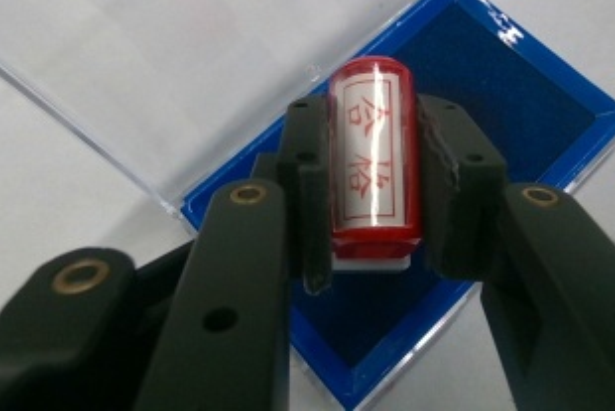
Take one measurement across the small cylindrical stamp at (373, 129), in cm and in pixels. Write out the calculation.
Actual size ≈ 4.9 cm
Opposite edges: (371, 58), (377, 258)
Apparent size = √((377 − 371)² + (258 − 58)²) = 200 px
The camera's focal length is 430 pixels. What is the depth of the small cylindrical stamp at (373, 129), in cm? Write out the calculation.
Distance from the camera = focal length × actual size ÷ apparent size = 430 × 4.9 ÷ 200 = 10.5 cm
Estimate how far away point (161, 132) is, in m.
0.164
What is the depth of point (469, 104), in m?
0.149
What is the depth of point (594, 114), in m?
0.146
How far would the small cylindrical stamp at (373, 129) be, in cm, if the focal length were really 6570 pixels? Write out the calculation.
Distance from the camera = focal length × actual size ÷ apparent size = 6570 × 4.9 ÷ 200 = 161.0 cm
